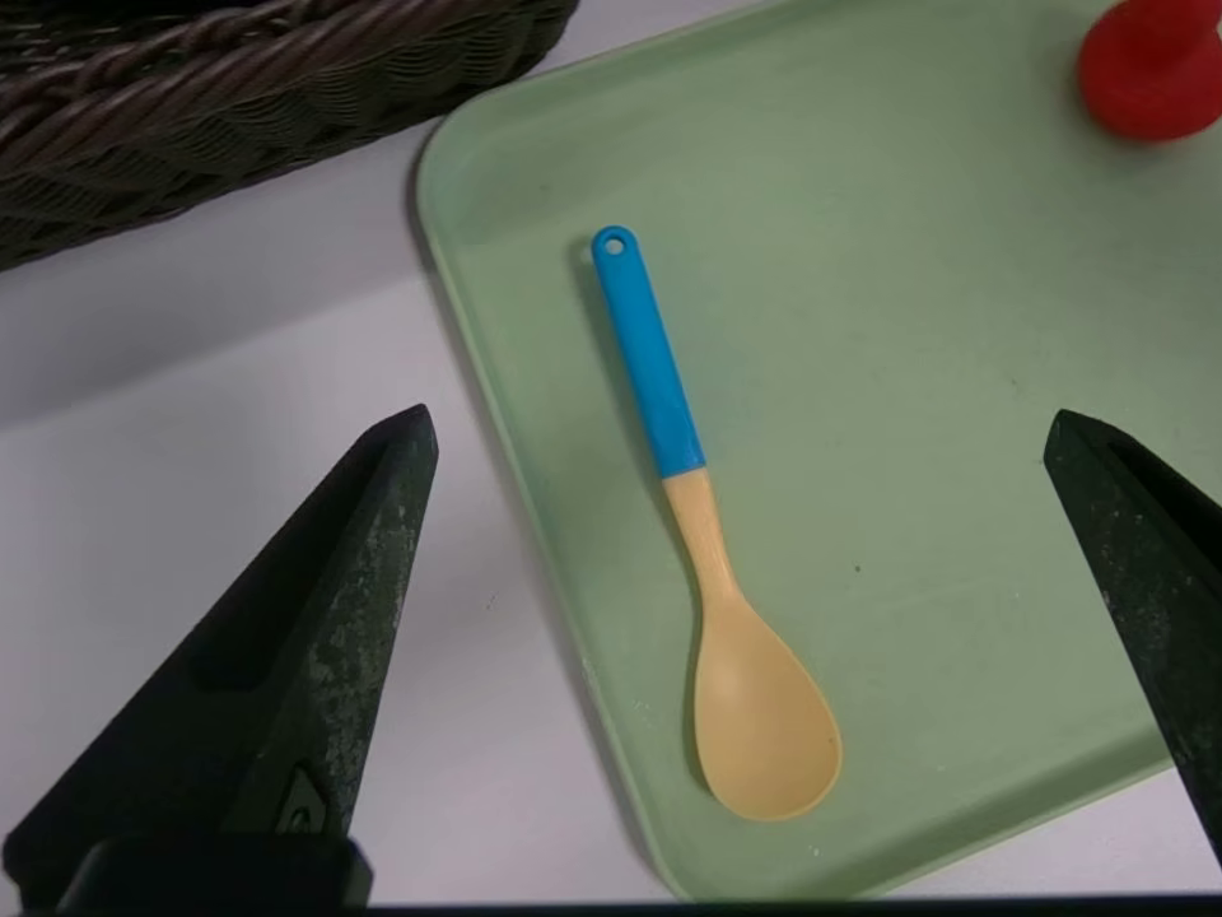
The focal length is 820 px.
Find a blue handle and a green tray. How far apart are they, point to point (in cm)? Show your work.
Blue handle: pixel (623, 275), depth ~ 24.6 cm
Green tray: pixel (945, 269), depth ~ 27.1 cm
Difference in the image plane ~ 10.5 cm
Depth difference = 27.1 - 24.6 = 2.5 cm
Straight-line distance = sqrt(difference in the image plane**2 + depth difference**2) = sqrt(10.5**2 + 2.5**2) = 10.8 cm
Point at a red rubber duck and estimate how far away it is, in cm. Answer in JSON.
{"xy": [1155, 68], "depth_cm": 25.6}
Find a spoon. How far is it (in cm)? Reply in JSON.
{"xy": [764, 721], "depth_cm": 24.2}
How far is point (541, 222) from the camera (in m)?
0.269
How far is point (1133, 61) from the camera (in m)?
0.258
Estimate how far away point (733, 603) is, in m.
0.248
